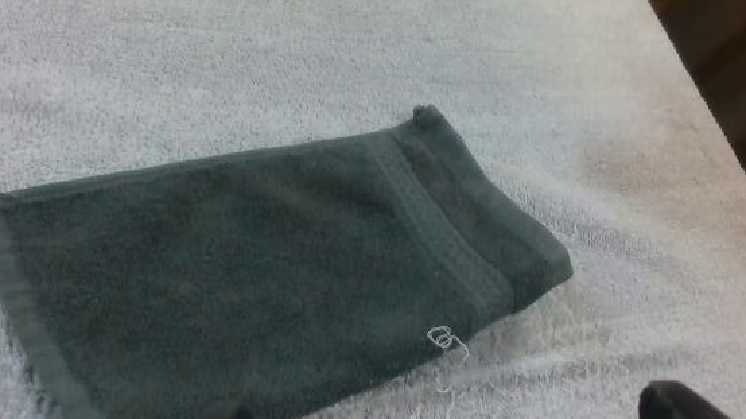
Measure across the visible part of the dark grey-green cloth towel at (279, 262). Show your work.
Physical size ~ 11.8 cm
Endpoints: (241, 153), (329, 404)
Size in the image = sqrt((329 - 241)**2 + (404 - 153)**2) = 266 px
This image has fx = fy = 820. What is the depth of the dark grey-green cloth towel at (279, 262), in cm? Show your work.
Depth = focal length * physical size / size in the image = 820 * 11.8 / 266 = 36.4 cm
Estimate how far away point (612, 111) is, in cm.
53.7
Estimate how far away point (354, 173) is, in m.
0.392
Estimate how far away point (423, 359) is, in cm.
35.2
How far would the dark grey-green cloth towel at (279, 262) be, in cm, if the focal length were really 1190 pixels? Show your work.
Depth = focal length * physical size / size in the image = 1190 * 11.8 / 266 = 52.8 cm
